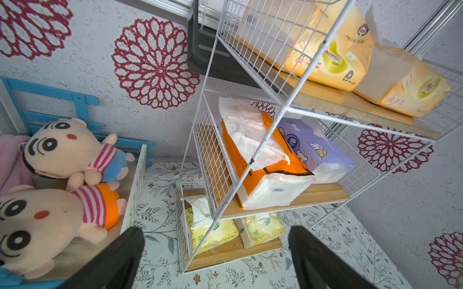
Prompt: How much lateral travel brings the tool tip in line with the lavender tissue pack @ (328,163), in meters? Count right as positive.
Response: 0.189

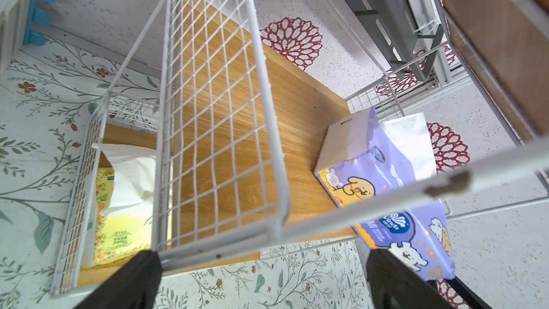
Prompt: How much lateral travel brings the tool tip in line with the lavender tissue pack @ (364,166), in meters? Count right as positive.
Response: 0.080

